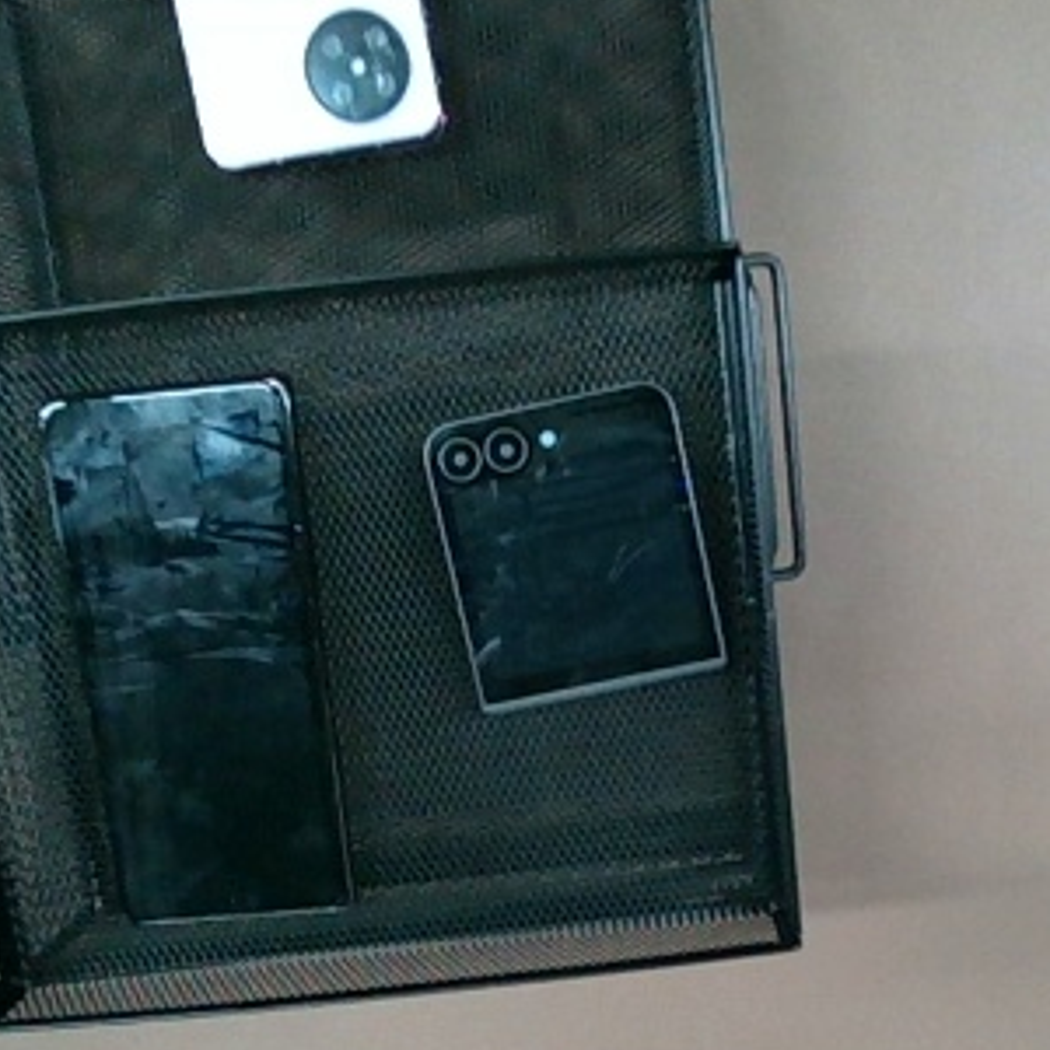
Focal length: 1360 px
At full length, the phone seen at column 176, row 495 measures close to 15.4 cm.
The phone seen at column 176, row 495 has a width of 6.9 cm.
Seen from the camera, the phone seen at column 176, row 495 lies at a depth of 38.4 cm.
